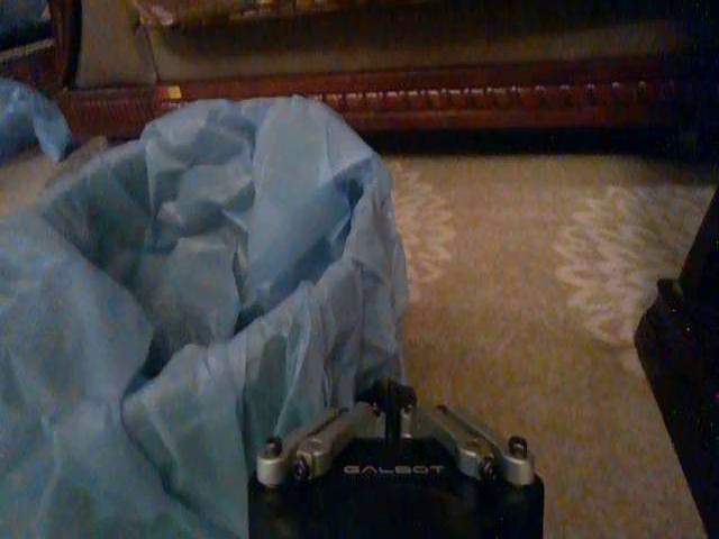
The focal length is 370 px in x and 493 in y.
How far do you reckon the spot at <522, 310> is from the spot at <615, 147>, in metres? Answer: around 0.439 metres
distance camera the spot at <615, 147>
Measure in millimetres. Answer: around 728 millimetres
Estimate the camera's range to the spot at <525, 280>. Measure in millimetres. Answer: around 525 millimetres
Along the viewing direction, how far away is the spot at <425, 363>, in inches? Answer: around 17.9 inches
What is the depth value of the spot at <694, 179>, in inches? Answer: around 25.0 inches
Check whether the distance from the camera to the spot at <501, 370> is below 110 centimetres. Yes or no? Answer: yes
